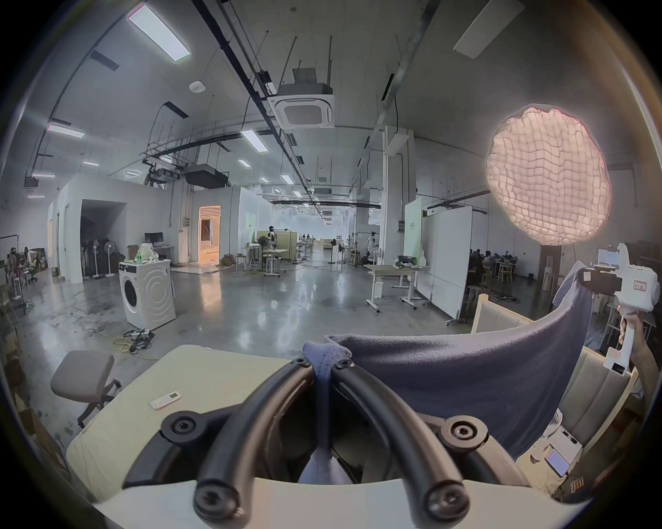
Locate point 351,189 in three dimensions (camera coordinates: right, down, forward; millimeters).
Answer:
(818, -3024, 7448)

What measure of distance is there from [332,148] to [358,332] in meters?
7.076

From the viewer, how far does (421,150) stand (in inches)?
227.67

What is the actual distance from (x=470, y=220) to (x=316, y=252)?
535.0 centimetres

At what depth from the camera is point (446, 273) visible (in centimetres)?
298.6

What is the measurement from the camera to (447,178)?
5.909 m

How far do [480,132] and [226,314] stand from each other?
817.6 cm

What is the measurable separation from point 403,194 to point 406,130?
2.271 meters

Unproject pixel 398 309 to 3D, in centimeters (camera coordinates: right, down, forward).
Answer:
(118.3, 77.0, 326.4)

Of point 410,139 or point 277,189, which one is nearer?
point 410,139

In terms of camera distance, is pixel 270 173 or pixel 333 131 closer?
pixel 333 131

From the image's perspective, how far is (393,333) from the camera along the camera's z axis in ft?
7.696

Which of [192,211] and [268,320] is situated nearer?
[268,320]

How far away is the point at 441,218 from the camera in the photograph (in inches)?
124.96

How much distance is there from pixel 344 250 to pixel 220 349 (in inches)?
223.80

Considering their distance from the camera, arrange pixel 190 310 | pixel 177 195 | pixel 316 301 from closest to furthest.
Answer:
pixel 190 310 < pixel 316 301 < pixel 177 195

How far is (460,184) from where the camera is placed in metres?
5.925

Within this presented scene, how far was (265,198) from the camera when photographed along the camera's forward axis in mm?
7042

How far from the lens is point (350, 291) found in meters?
4.349

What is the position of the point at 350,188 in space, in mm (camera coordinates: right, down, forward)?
(766, -3149, 7608)

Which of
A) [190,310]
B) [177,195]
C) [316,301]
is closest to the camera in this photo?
[190,310]

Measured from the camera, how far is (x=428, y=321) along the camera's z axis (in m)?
2.691

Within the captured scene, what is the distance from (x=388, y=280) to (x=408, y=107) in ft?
16.781
